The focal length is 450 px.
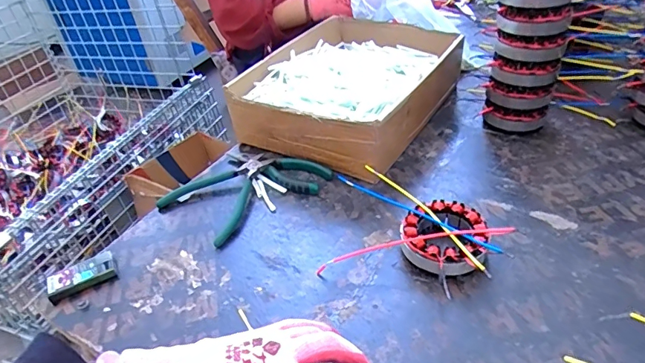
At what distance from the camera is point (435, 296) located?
430 millimetres

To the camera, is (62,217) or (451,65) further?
(62,217)

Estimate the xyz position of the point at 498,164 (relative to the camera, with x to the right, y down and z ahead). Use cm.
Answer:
(22.8, -2.3, 58.2)

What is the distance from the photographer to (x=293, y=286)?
0.46m

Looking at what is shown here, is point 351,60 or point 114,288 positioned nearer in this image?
point 114,288

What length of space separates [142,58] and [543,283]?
137.1 centimetres

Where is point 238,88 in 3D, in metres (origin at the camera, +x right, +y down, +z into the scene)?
(-0.119, -0.130, 0.635)

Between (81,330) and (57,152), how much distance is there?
121.4 cm

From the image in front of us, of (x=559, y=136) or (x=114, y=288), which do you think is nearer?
(x=114, y=288)

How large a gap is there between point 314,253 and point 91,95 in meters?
1.58

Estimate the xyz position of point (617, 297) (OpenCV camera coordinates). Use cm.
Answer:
(26.7, 10.5, 40.8)

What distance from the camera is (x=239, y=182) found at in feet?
1.91

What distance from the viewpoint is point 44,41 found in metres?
1.56

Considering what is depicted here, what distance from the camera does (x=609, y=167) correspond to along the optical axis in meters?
0.56

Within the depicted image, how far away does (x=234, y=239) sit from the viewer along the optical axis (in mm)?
516

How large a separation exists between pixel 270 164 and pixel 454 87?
0.35m

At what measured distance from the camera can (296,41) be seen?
2.394 ft

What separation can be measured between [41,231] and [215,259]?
27.84 inches

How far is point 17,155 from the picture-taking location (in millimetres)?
1426

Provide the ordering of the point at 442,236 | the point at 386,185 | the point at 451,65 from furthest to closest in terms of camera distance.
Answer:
1. the point at 451,65
2. the point at 386,185
3. the point at 442,236

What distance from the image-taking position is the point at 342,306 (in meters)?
0.43

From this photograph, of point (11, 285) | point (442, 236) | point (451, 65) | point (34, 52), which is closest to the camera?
point (442, 236)

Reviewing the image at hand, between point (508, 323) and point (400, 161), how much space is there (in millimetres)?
263
